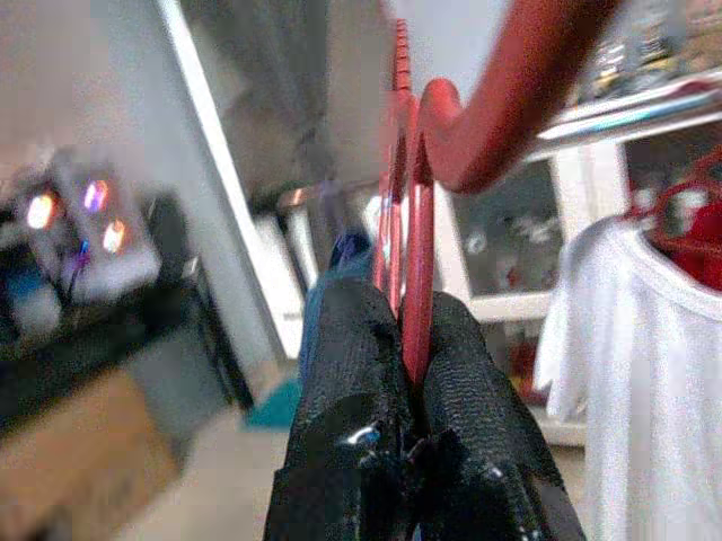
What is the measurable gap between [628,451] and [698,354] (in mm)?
138

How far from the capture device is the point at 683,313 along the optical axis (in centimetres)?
38.7

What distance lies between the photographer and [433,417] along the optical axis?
0.06 m

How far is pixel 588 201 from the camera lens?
93.3 cm

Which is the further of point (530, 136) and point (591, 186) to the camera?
point (591, 186)

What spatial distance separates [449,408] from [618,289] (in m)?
0.45

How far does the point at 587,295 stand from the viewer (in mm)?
484

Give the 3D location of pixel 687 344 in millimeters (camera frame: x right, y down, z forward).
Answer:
(279, 69, 388)

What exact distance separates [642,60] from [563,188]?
271 mm

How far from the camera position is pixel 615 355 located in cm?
45.6

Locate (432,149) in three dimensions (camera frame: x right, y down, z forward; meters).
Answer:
(0.011, -0.018, 0.072)

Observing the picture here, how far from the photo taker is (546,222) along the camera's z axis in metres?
1.02

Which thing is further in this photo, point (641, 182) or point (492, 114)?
point (641, 182)

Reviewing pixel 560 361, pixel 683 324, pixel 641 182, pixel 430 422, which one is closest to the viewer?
pixel 430 422

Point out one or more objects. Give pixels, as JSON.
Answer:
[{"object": "hanger", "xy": [420, 215]}]

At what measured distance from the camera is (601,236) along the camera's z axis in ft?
1.50

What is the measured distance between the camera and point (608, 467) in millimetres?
481

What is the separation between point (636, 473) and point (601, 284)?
19.3 centimetres
